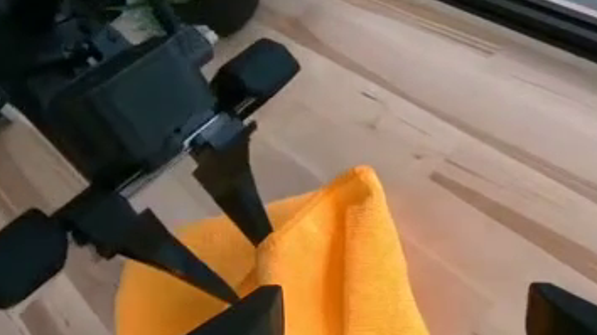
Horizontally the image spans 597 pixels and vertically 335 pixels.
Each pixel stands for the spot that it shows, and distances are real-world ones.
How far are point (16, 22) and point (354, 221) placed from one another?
19.7cm

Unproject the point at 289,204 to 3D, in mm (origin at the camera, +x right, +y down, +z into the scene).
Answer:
(-5, 25, 363)

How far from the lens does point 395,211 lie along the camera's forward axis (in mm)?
365

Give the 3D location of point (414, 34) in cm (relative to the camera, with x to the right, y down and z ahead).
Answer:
(9.6, -10.9, 45.3)

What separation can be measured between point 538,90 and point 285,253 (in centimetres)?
21.6

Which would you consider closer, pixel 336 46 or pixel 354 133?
pixel 354 133

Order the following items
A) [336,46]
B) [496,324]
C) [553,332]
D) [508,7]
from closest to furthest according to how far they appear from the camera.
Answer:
[553,332], [496,324], [508,7], [336,46]

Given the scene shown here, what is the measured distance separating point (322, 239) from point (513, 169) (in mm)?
137

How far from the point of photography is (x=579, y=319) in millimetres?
80

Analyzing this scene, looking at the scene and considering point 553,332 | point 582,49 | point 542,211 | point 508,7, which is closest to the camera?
point 553,332

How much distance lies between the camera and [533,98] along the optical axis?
377 millimetres

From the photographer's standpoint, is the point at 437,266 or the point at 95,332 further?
the point at 95,332

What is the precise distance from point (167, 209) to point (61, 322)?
0.111 m

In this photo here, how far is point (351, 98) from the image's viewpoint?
0.436m

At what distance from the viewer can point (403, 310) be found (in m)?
0.302

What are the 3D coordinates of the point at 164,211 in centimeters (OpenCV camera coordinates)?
(-10.2, 3.5, 43.7)

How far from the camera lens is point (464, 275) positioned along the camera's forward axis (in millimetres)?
322

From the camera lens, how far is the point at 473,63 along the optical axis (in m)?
0.414

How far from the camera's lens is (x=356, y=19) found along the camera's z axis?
1.599 feet

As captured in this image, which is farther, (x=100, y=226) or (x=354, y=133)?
(x=354, y=133)

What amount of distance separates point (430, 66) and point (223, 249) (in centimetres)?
21.2

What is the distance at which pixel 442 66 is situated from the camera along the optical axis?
42.3cm

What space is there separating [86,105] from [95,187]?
3.8cm
